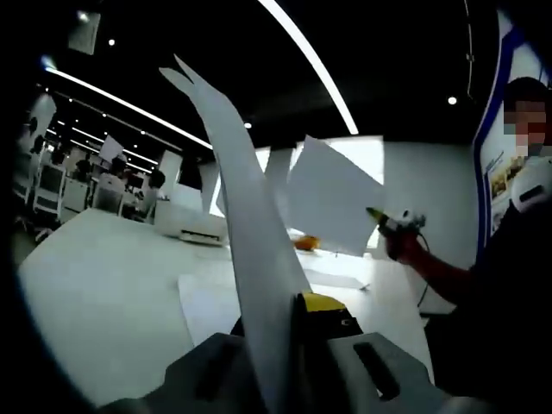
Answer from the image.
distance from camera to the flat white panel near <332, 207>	0.417 m.
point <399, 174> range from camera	2.339 m.
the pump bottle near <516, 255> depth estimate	Pump bottle not found.
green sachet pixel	Not in view.
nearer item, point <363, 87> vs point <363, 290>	Point <363, 290>.
